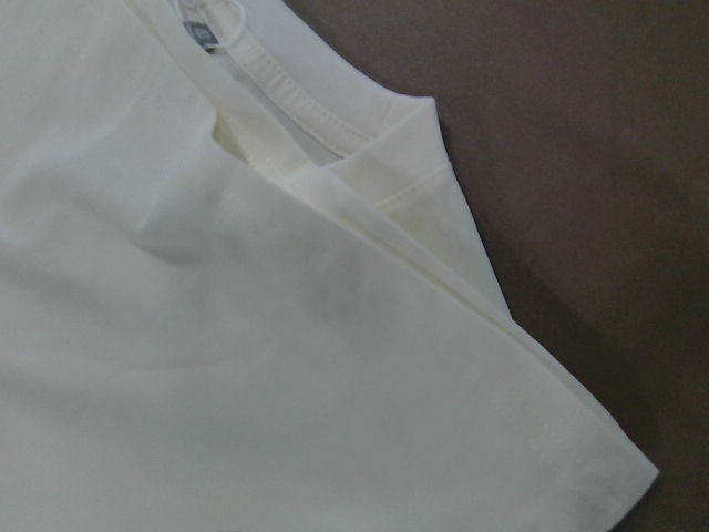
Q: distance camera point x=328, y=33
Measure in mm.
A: I'd estimate 188 millimeters.
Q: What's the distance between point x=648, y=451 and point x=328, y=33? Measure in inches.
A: About 6.9 inches apart.
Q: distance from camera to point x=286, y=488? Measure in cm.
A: Point x=286, y=488 sits about 18.7 centimeters away.
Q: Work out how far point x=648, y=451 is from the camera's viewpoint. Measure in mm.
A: I'd estimate 157 millimeters.
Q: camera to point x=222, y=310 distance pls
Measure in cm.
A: Roughly 19.7 centimeters.
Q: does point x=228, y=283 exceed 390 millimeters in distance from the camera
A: no
